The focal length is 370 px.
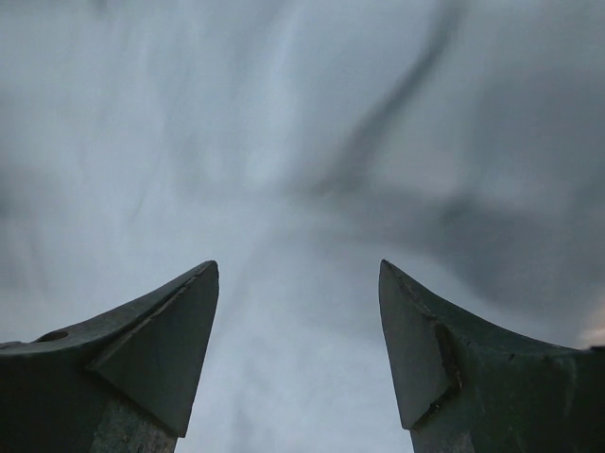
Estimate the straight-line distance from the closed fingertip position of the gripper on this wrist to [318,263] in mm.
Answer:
56

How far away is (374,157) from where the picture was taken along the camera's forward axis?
0.18 meters

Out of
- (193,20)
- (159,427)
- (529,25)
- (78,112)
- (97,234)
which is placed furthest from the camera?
(97,234)

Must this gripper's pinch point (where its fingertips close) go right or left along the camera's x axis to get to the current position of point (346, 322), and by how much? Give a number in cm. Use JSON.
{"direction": "right", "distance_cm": 2.6}

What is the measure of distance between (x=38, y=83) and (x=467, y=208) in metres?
0.24

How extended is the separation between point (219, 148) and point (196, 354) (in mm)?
112

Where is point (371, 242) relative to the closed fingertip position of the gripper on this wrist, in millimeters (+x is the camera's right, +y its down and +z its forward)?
(37, -9, 45)

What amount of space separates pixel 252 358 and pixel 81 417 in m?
0.18

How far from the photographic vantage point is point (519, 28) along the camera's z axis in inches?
5.96

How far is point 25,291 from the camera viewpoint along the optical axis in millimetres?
262

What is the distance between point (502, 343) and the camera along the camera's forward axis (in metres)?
0.07

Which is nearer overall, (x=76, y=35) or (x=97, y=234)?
(x=76, y=35)

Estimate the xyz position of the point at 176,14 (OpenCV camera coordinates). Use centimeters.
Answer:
(-6.5, -10.3, 17.9)

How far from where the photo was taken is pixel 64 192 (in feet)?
0.74

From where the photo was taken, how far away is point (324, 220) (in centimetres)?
19.6

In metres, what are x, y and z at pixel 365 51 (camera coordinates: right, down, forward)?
(0.025, -0.078, 0.167)

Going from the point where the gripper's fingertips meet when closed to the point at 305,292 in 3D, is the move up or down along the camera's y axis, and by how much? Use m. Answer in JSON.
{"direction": "down", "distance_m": 0.020}

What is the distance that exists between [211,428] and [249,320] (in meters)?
0.10

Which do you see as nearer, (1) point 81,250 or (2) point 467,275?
(2) point 467,275

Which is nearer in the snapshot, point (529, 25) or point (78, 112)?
point (529, 25)

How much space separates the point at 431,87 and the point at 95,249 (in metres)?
0.22

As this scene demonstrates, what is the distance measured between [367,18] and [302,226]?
10.3 centimetres

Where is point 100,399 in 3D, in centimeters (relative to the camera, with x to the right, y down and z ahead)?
(-3.8, 3.2, 6.7)

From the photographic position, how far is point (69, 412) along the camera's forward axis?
2.38 inches

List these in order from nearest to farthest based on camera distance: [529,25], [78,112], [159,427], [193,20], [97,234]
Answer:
[159,427] < [529,25] < [193,20] < [78,112] < [97,234]

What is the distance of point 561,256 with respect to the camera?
0.577 feet

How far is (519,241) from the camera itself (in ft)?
0.58
